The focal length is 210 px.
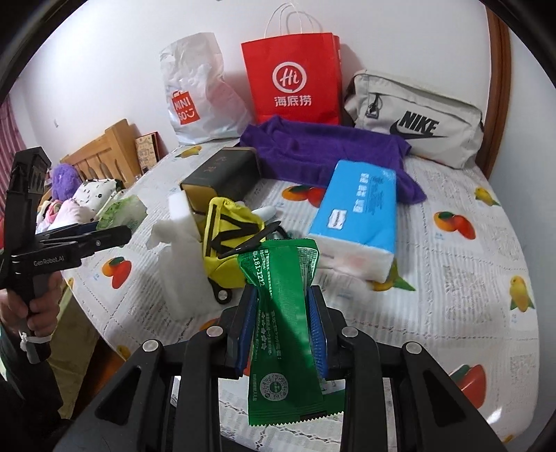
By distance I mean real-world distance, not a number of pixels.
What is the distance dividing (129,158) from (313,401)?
1.140 m

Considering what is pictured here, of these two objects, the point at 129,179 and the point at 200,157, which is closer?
the point at 200,157

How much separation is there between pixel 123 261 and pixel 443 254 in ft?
1.580

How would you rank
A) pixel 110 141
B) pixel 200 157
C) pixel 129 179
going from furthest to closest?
1. pixel 129 179
2. pixel 110 141
3. pixel 200 157

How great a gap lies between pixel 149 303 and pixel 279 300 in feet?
0.693

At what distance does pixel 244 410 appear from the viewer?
0.464ft

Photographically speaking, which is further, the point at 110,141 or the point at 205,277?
the point at 110,141

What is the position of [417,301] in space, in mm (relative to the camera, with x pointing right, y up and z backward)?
(147, -71, -192)

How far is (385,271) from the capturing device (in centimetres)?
19.9

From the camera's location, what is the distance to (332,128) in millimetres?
453

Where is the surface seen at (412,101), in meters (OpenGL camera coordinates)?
(0.288, 0.299, -0.339)

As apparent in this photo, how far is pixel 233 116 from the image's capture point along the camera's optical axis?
19.74 inches

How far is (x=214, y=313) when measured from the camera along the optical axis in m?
0.215

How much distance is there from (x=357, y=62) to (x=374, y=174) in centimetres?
43.8

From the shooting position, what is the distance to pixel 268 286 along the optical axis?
0.386ft

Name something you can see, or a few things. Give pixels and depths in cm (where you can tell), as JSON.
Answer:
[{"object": "wooden headboard", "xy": [104, 146]}, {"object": "white foam block", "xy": [181, 257], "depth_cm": 21.2}, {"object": "dark green sachet", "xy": [275, 271], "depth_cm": 12.2}, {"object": "red paper bag", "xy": [295, 80], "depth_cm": 41.7}, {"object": "white plastic bag", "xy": [195, 97], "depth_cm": 42.3}, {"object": "grey Nike pouch", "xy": [414, 118], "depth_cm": 35.1}]

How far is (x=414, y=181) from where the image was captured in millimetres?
296

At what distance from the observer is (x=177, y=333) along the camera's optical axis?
199 millimetres
